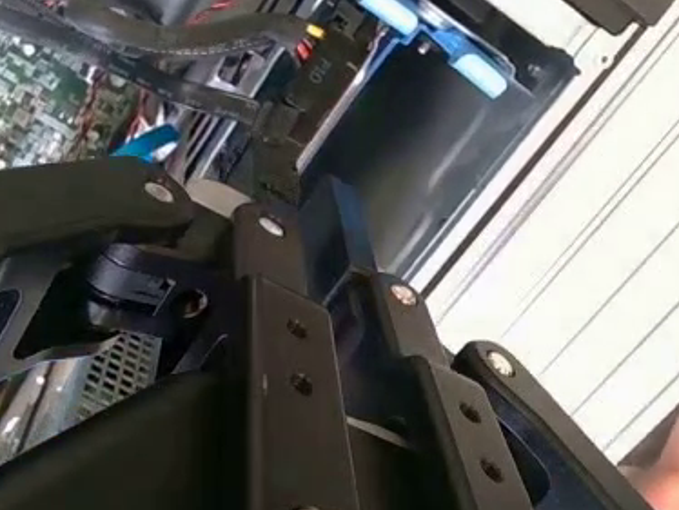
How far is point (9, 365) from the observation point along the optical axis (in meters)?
0.090

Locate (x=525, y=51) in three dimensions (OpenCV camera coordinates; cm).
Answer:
(5.1, -5.6, 20.3)

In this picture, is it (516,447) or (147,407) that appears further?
(516,447)

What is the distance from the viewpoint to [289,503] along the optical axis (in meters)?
0.067

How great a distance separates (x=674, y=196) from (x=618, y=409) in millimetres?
146

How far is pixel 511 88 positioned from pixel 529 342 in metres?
0.251

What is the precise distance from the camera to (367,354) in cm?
11.4

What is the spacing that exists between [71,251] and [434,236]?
5.78 inches

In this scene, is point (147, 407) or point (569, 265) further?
point (569, 265)

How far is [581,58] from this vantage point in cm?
19.3

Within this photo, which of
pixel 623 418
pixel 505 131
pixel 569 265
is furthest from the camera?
pixel 623 418

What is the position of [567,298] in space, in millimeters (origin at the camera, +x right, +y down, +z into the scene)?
(132, 25, 435)

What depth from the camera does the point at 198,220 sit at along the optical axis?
0.379 ft

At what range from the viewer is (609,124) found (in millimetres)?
391

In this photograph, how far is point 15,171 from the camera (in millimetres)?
93

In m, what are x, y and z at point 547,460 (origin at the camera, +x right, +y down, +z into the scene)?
(0.029, 0.029, 0.106)

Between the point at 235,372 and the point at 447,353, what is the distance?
47mm

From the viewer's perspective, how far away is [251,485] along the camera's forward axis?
2.65 inches

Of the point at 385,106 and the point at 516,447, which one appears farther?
the point at 385,106

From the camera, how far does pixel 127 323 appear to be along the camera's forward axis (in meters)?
0.105

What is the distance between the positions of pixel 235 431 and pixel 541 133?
0.152 metres

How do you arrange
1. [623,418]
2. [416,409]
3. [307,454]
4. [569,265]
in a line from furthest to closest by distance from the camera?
[623,418] > [569,265] > [416,409] > [307,454]

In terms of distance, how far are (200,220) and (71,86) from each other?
9.18 inches
